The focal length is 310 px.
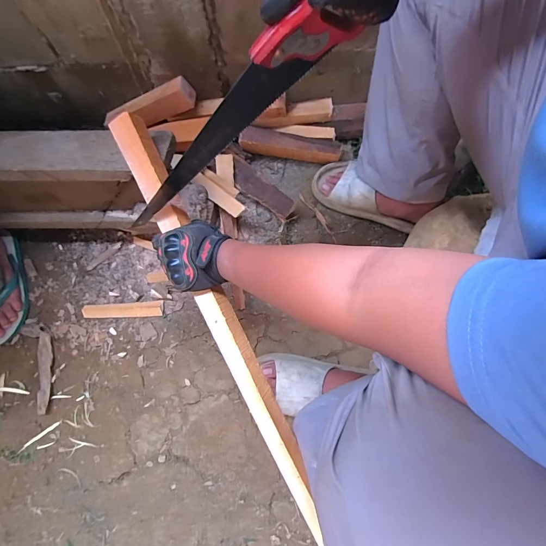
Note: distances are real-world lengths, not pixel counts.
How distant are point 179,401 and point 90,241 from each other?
0.440 meters

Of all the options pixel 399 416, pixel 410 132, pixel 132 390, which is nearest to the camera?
pixel 399 416

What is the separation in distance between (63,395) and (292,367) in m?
0.516

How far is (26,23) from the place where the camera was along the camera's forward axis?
22.16 inches

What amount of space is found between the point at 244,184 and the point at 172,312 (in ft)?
1.134

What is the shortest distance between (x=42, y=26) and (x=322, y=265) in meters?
0.690

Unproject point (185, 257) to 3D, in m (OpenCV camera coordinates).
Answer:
(-0.130, -0.023, 0.466)

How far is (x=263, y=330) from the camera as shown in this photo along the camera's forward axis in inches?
28.57

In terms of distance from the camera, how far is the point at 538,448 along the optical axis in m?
0.151

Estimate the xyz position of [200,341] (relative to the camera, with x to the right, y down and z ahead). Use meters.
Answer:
(-0.164, 0.157, 0.717)

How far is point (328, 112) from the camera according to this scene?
72.9 centimetres

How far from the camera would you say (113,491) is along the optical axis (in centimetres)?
66.1

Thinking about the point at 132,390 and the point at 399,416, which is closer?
the point at 399,416

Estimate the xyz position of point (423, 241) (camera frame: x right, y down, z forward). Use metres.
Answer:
(0.292, -0.061, 0.611)

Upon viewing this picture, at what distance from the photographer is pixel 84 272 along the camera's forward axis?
74.5 cm

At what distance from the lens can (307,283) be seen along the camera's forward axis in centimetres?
29.3

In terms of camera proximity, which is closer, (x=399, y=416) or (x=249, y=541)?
(x=399, y=416)

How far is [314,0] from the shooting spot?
25.3cm

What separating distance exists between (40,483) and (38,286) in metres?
0.421

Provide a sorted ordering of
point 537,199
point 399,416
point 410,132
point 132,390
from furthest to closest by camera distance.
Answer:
1. point 132,390
2. point 410,132
3. point 537,199
4. point 399,416

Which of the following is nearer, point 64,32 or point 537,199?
point 537,199

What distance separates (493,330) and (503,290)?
25 mm

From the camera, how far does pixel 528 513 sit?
151 mm
